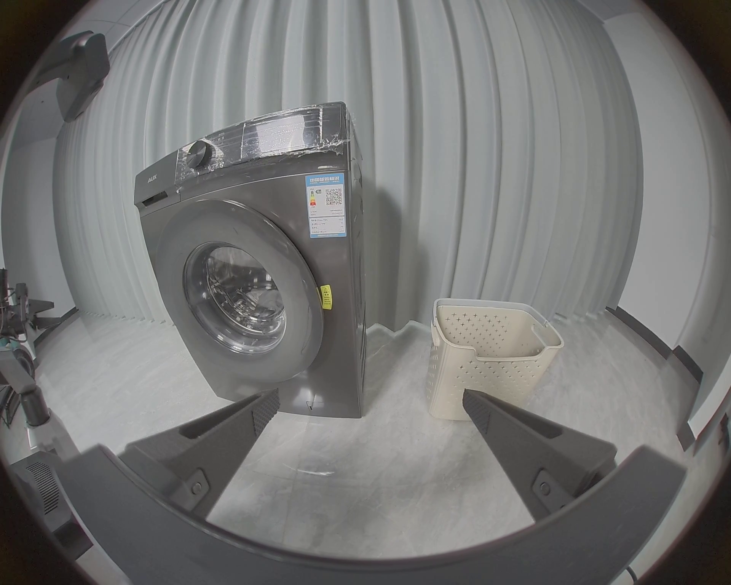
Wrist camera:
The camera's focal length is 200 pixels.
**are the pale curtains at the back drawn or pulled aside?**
drawn across

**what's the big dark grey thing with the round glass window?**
a front-loading washing machine

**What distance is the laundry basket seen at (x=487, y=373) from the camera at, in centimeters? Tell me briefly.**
The laundry basket seen at (x=487, y=373) lies at roughly 46.2cm from the camera.

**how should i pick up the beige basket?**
grip it by the rim or handle

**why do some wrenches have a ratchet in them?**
so you can keep turning a bolt without lifting the wrench off and repositioning it each time.

